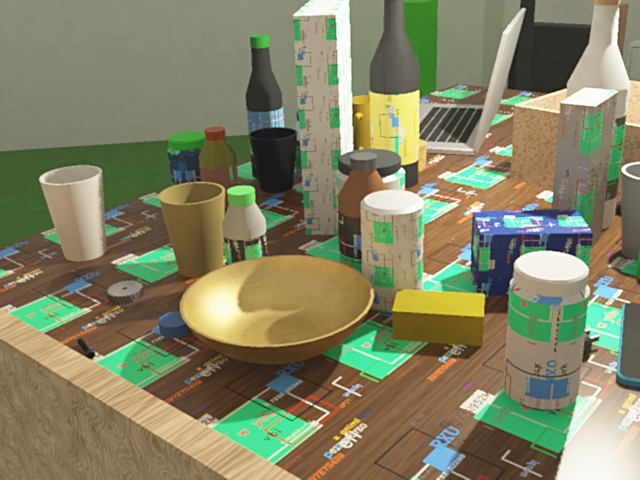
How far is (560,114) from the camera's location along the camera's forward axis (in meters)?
0.839

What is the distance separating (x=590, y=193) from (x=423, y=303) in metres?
0.278

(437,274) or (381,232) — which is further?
(437,274)

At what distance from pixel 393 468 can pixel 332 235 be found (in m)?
0.468

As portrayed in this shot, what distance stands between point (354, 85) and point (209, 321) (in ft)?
11.950

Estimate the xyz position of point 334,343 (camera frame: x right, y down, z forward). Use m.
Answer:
(0.013, 0.096, 0.680)

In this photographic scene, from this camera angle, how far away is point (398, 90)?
1092mm

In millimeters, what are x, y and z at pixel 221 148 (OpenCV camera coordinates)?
(-141, -131, 1046)

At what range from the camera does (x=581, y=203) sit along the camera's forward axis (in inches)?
33.90

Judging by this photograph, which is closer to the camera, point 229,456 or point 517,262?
point 229,456

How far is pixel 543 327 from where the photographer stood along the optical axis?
58.9 centimetres

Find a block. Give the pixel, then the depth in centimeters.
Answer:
(438, 317), 72.2 centimeters

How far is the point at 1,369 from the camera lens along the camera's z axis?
18.76 inches

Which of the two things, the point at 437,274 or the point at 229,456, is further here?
the point at 437,274

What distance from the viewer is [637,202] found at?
0.853 metres

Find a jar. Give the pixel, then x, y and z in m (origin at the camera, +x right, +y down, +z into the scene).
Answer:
(546, 330), at (0.182, 0.073, 0.589)

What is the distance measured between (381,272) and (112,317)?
30.4 centimetres

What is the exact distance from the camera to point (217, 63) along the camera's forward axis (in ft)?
13.579

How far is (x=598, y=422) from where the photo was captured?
609 mm
